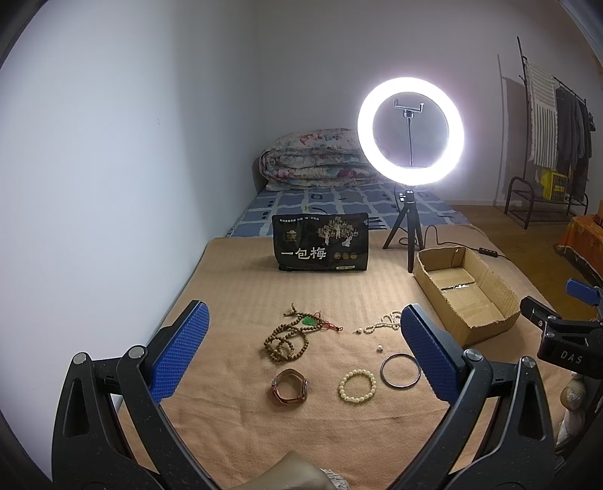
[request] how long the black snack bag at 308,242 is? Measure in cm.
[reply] 23.4 cm.
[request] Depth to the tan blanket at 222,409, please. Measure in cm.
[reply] 27.5 cm.
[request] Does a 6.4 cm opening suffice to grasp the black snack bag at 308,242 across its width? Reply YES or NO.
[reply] NO.
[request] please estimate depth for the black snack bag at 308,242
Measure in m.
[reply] 0.574 m.
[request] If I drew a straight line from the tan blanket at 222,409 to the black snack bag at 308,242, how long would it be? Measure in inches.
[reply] 16.5 in.
